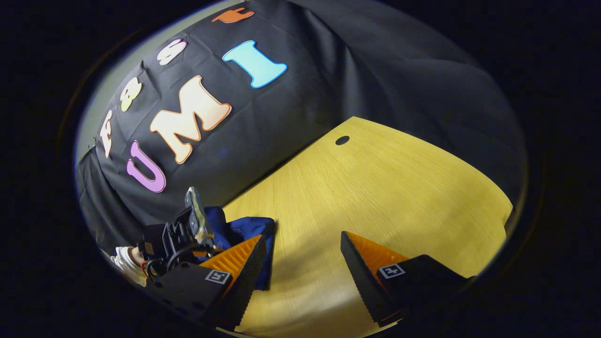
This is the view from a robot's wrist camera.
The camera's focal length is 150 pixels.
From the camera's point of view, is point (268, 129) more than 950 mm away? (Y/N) N.
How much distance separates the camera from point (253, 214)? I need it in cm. 52.6 cm.
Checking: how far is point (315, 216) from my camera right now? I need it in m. 0.353 m.
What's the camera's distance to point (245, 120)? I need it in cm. 60.4 cm.
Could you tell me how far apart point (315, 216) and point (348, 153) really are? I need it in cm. 25.2 cm.
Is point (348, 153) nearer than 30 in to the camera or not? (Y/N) Y.
